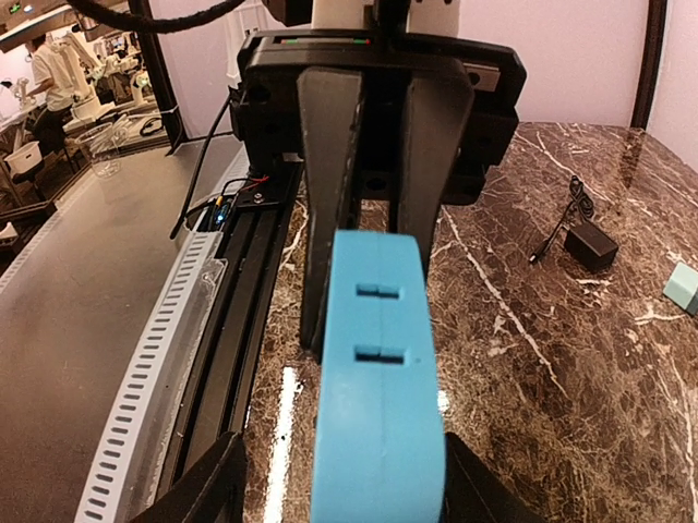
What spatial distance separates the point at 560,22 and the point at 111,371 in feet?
2.858

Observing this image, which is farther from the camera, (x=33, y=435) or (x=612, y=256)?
(x=612, y=256)

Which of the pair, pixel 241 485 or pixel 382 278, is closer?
pixel 382 278

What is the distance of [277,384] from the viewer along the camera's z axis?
10.96 inches

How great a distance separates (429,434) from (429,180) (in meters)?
0.066

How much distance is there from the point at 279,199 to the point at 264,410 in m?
0.281

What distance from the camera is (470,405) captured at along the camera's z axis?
0.245m

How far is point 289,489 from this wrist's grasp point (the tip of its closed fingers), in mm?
159

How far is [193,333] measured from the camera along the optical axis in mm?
322

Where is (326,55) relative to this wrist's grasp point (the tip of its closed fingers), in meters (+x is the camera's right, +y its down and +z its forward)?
(-0.004, -0.116, 0.010)

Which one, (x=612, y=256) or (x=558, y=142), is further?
(x=558, y=142)

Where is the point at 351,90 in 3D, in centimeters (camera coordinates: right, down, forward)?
(0.4, -4.8, 9.7)

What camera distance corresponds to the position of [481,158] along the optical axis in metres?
0.136

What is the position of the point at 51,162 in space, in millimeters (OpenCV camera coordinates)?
(-2844, -989, 2863)

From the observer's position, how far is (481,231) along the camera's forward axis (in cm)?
38.7

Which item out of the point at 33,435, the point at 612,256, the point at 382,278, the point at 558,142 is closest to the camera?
the point at 382,278

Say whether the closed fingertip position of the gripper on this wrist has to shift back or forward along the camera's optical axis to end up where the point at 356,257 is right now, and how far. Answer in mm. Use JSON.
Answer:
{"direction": "back", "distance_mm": 24}

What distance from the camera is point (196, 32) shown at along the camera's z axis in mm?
573

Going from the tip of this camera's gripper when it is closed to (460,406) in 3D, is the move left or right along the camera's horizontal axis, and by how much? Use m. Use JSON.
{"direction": "right", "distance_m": 0.087}

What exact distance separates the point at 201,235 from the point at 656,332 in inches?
19.87

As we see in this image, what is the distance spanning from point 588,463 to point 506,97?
0.781 ft

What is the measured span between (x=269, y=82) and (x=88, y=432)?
31.3 centimetres

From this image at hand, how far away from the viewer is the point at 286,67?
10.2 cm

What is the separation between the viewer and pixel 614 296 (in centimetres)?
29.2

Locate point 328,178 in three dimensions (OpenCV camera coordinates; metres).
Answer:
(-0.003, -0.021, 0.092)

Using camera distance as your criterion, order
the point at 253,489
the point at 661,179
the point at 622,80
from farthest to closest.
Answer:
the point at 622,80 → the point at 661,179 → the point at 253,489

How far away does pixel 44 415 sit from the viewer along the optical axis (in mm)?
260
